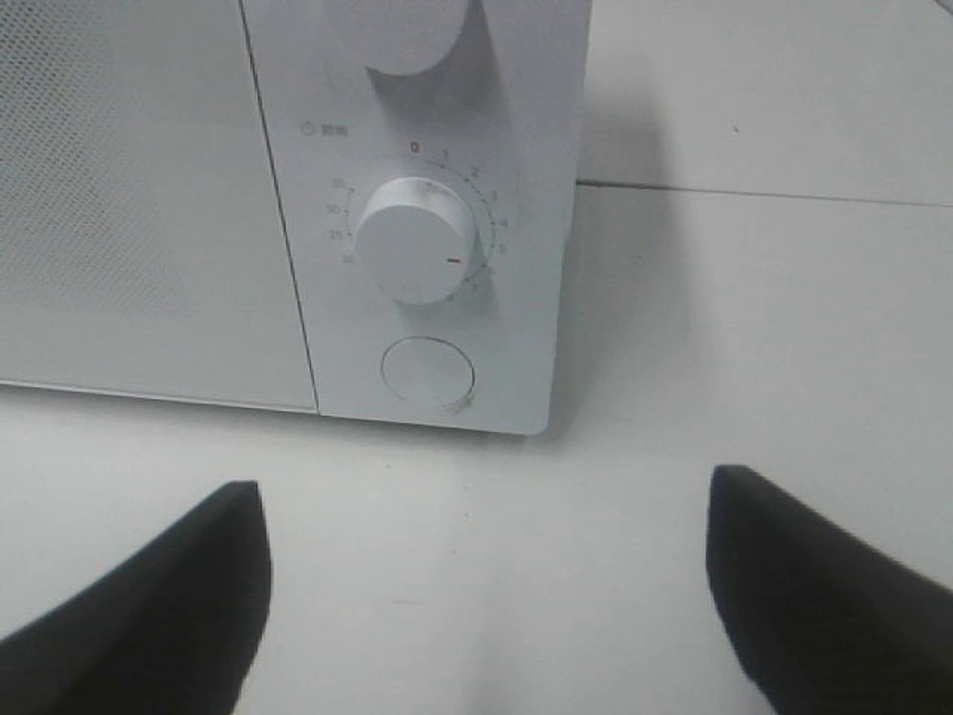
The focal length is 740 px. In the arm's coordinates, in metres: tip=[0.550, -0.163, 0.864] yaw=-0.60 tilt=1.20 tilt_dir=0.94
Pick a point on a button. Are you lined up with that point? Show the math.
Button: pixel (425, 374)
Spot straight below the gripper: below the image
Error right in the image ≈ -0.009 m
Error up in the image ≈ 0.125 m
Image right, in the arm's axes = (cos(yaw), sin(yaw)) = (cos(-0.60), sin(-0.60)) = (0.825, -0.565)
Image up, in the arm's axes = (-sin(yaw), cos(yaw)) = (0.565, 0.825)
Move = error right × image right + error up × image up = -0.009 × (0.825, -0.565) + 0.125 × (0.565, 0.825) = (0.063, 0.108) m
Goal = tip + move = (0.550, -0.163) + (0.063, 0.108) = (0.613, -0.055) m
Length of the move = √(0.063² + 0.108²) = 0.125 m
Lined up (within 0.02 m)? 0.125 ≥ 0.02, so no
